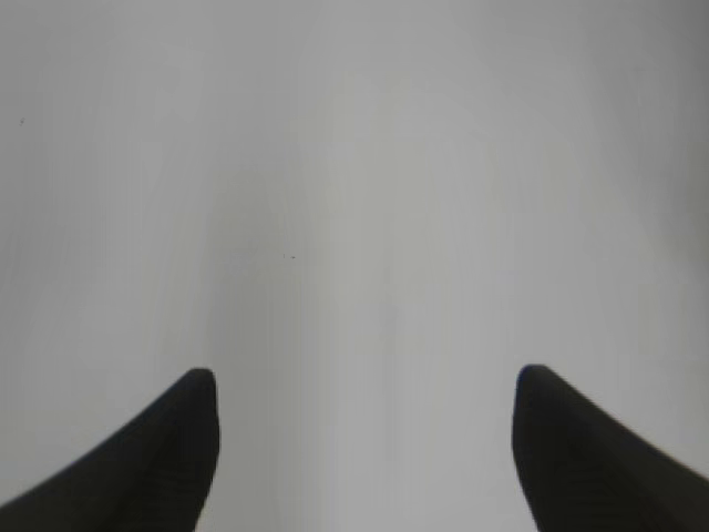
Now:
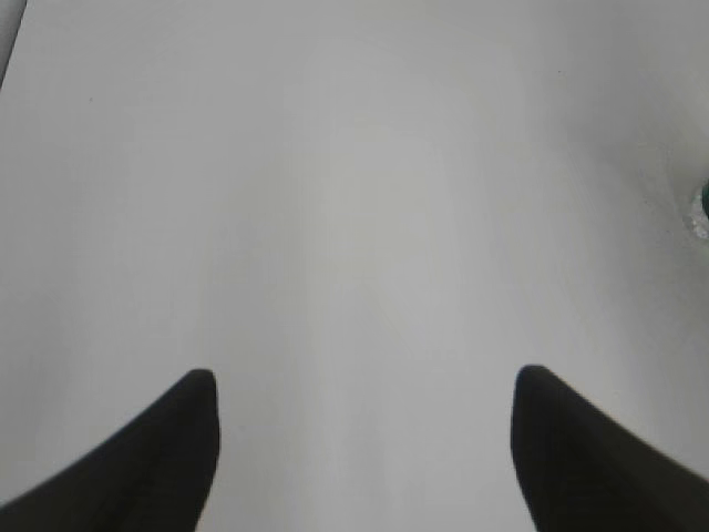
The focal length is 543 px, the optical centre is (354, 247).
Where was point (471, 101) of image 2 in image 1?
[524, 111]
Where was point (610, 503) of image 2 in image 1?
on the gripper
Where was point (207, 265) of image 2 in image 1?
[192, 359]
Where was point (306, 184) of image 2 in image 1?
[308, 243]
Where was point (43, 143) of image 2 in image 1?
out of view
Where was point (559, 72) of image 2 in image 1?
[648, 61]
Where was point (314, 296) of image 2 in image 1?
[319, 400]
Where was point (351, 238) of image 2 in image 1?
[364, 321]
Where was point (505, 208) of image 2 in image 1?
[556, 278]
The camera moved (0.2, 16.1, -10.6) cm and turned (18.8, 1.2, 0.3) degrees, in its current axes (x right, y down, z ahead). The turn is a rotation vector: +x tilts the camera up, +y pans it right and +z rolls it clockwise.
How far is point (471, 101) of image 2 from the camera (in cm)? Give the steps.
In image 1: (524, 111)
Lens distortion: small
Corrected for the turn = (524, 111) rotated by (-18.8, -1.2, -0.3) degrees = (507, 291)
Parallax in y = 291 - 101 = 190 px
Pixels from centre = 291 - 247 = 44 px
Depth = (focal length × move down - pixels from centre × move ahead) / parallax = (543 × 16.1 - 44 × (-10.6)) / 190 = (8742.3 - (-466.4)) / 190 = 9208.7 / 190 = 48.5 cm
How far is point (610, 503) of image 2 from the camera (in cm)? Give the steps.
In image 1: it moves with the camera, so can't triangulate
Estimated depth ≈ 7.9 cm
